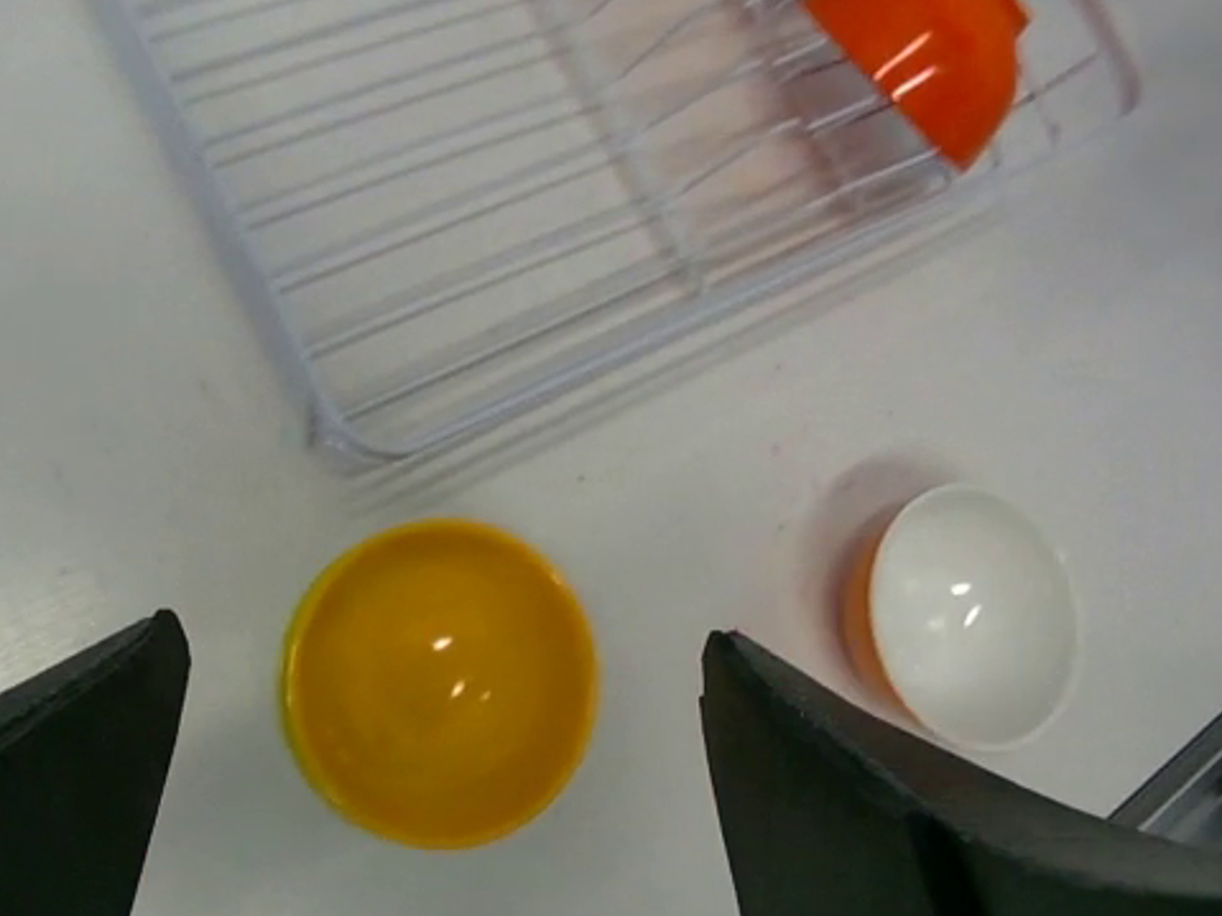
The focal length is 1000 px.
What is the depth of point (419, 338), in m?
0.429
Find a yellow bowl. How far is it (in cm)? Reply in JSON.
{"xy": [442, 657], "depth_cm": 37.8}
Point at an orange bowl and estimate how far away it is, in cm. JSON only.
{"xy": [929, 24], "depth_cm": 41.0}
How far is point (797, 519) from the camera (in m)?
0.475
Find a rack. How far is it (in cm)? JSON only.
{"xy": [493, 151], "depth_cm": 45.6}
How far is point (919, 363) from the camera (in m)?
0.514
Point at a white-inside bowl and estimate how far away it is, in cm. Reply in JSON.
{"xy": [975, 613], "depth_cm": 48.9}
